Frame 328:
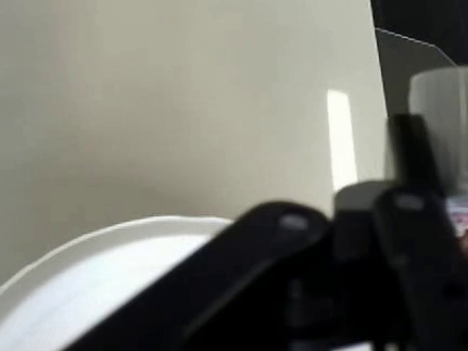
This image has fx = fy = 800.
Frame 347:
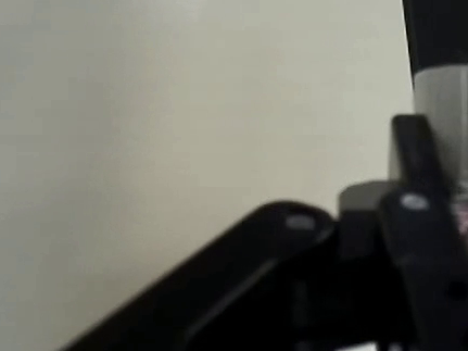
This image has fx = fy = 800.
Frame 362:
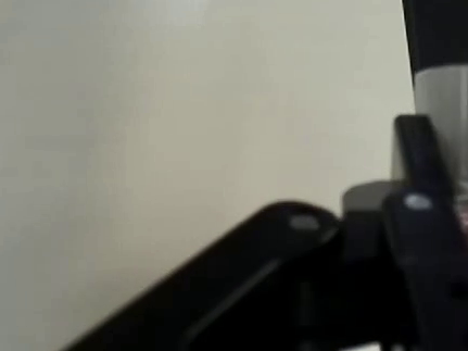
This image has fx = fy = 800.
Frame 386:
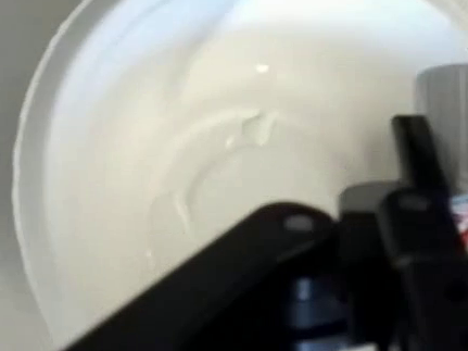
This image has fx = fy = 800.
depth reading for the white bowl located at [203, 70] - 26.1 cm
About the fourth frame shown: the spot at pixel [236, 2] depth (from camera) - 24.5 cm
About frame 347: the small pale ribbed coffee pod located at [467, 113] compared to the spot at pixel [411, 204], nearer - the spot at pixel [411, 204]
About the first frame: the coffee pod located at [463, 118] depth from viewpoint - 15.3 cm
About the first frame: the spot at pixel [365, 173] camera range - 37.0 cm
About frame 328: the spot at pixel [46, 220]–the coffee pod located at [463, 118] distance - 18.4 cm
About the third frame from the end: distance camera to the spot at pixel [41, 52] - 39.0 cm
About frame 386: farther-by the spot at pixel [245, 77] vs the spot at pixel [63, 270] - 7.4 cm
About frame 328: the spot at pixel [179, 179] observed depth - 32.9 cm
